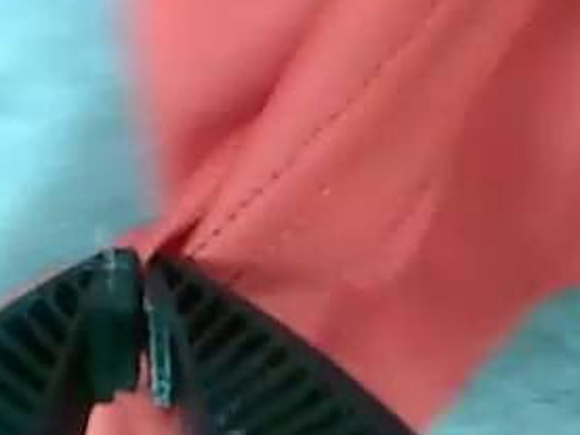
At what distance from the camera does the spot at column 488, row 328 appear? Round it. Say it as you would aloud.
Nineteen centimetres.

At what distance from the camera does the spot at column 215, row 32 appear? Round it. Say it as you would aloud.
Sixteen centimetres.

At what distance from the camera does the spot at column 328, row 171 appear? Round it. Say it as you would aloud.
Sixteen centimetres.

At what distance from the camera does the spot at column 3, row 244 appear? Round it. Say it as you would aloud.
Nineteen centimetres.

